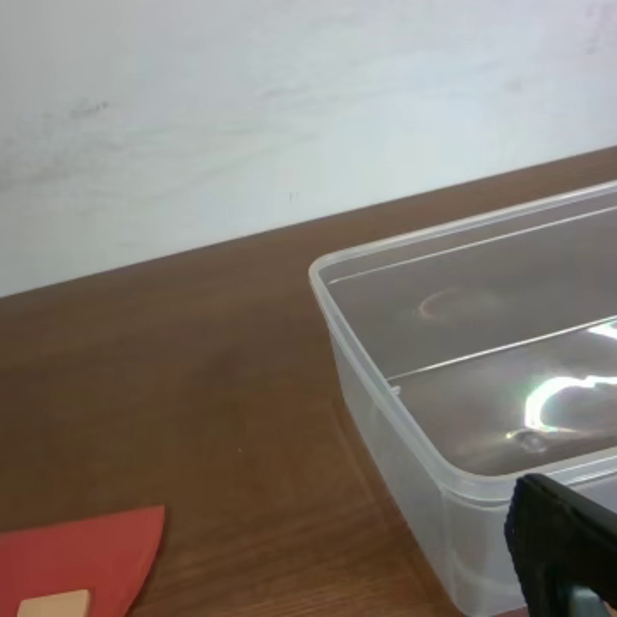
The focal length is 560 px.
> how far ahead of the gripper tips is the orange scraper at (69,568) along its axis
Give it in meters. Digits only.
0.126
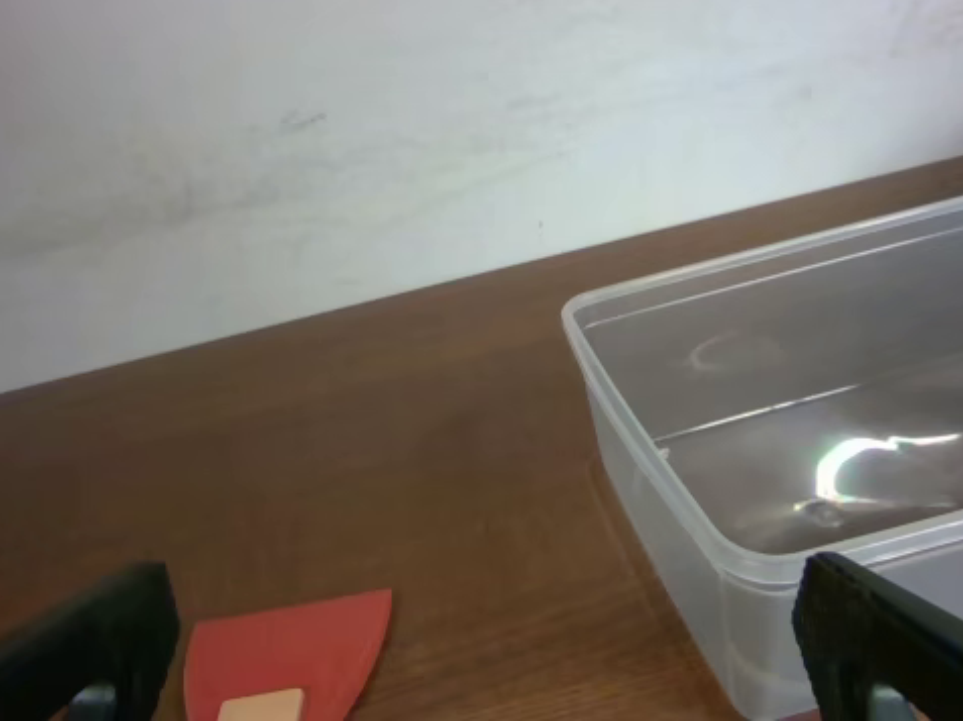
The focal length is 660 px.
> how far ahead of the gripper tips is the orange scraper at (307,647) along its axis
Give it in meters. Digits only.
0.133
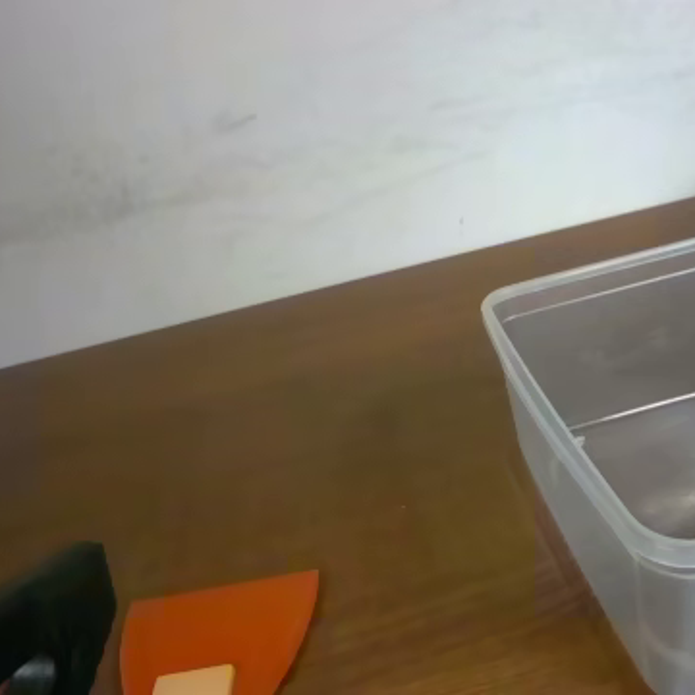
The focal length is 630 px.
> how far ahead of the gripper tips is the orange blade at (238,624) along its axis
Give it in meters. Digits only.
0.136
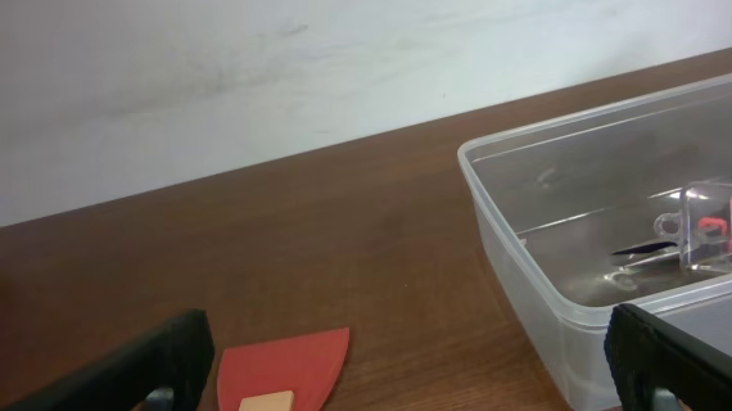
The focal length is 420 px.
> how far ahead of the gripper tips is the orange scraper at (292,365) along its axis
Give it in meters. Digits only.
0.133
